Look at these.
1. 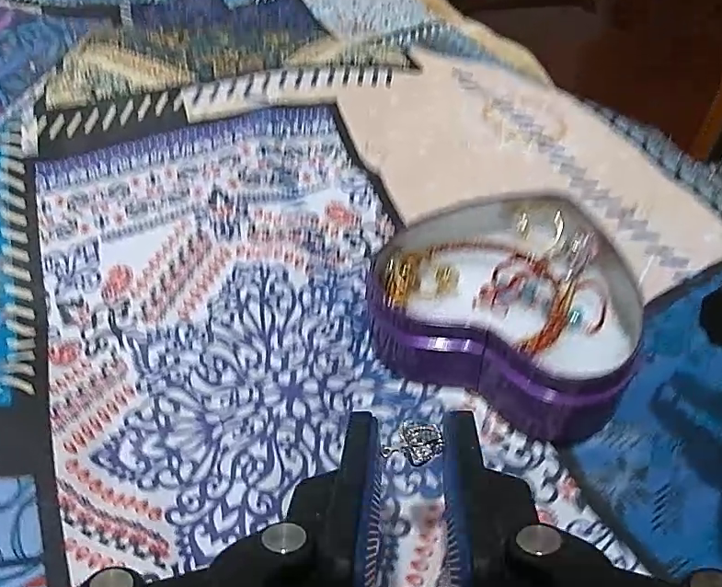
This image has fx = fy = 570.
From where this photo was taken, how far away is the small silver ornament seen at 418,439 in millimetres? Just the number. 191
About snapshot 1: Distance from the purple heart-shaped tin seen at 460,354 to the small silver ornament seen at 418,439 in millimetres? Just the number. 33
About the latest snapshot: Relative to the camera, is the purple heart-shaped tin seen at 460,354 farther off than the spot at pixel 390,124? No
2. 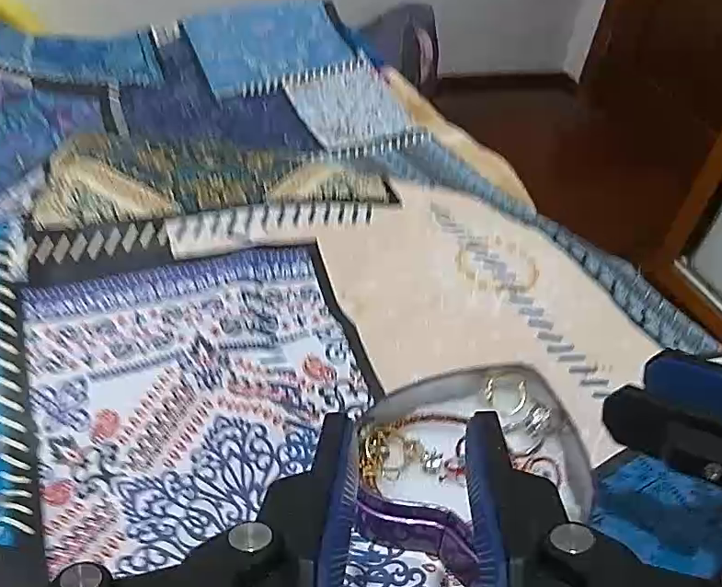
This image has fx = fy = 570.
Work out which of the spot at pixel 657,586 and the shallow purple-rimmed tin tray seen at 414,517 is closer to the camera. spot at pixel 657,586
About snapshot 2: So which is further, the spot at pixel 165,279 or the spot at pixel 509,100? spot at pixel 509,100
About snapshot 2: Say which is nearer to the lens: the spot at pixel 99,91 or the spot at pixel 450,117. spot at pixel 99,91
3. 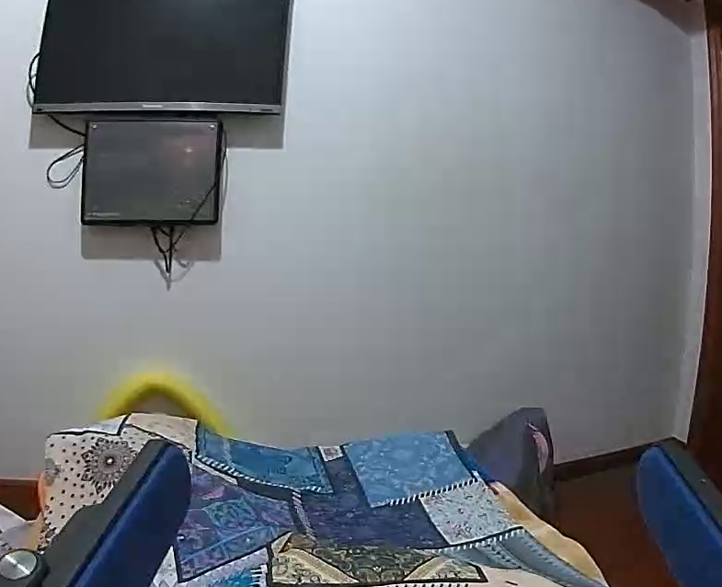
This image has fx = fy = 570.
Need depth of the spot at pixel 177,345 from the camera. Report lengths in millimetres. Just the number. 1600
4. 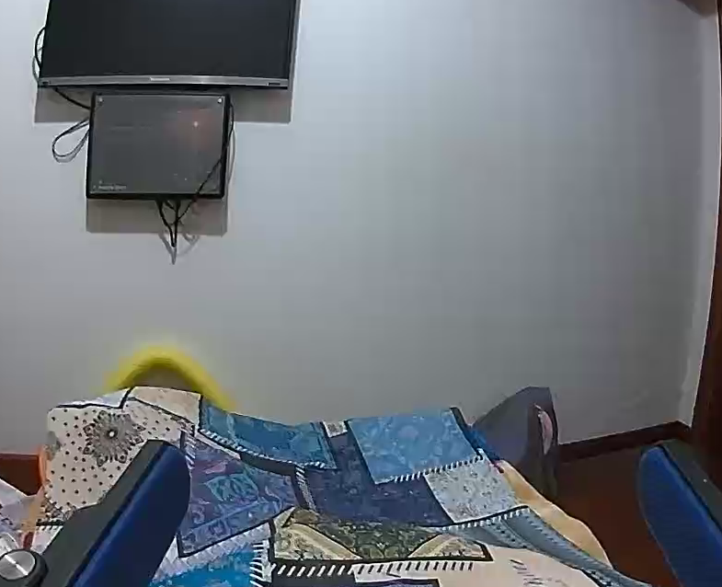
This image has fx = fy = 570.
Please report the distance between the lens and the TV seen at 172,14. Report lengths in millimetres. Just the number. 1376
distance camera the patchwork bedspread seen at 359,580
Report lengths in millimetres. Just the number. 518
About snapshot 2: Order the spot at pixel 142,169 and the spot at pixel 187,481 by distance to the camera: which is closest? spot at pixel 187,481
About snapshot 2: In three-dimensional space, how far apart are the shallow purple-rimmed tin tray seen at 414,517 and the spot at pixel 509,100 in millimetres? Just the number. 2035
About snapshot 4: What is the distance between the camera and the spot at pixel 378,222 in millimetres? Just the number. 1702
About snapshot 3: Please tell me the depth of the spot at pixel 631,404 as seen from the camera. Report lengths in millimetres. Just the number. 2108
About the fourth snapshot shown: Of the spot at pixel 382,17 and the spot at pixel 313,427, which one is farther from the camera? spot at pixel 382,17
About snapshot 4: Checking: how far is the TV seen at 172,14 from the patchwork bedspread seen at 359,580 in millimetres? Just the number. 1460
